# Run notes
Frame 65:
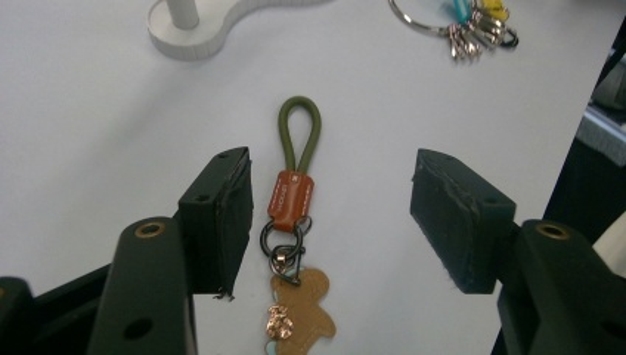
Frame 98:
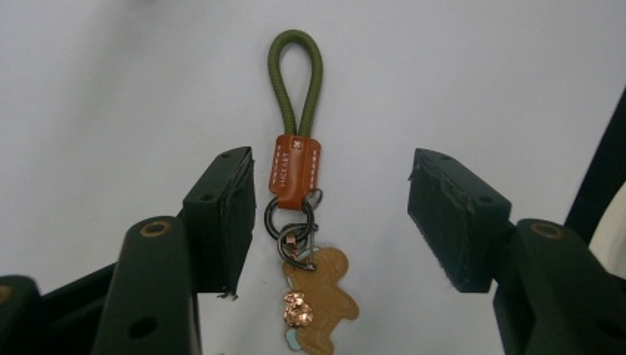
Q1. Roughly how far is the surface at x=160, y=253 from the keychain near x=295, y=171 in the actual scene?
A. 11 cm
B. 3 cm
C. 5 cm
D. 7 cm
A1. A

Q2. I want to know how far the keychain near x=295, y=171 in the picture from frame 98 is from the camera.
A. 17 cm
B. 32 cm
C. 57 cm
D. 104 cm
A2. A

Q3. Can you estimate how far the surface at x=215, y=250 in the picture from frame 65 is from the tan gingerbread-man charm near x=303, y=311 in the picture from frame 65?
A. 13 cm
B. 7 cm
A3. A

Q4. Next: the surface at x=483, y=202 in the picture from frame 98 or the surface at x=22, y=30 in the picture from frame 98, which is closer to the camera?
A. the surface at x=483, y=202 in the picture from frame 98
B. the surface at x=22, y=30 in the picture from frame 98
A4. A

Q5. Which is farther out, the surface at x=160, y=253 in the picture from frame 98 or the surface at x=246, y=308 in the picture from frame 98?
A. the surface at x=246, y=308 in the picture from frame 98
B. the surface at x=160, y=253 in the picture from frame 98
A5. A

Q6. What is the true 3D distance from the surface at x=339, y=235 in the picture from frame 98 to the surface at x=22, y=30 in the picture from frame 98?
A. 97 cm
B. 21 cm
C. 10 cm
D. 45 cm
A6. B

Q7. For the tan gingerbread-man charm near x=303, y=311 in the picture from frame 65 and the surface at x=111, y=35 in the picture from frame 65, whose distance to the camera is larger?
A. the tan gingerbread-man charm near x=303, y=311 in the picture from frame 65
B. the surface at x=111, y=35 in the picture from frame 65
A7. B

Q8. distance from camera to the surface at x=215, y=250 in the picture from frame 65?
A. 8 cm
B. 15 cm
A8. A

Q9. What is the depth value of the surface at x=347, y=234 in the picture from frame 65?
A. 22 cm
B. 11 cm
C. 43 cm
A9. A

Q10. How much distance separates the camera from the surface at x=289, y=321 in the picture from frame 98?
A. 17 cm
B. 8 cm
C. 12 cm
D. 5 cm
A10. A

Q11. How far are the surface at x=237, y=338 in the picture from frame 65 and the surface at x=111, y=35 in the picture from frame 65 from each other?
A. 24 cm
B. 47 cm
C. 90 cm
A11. A

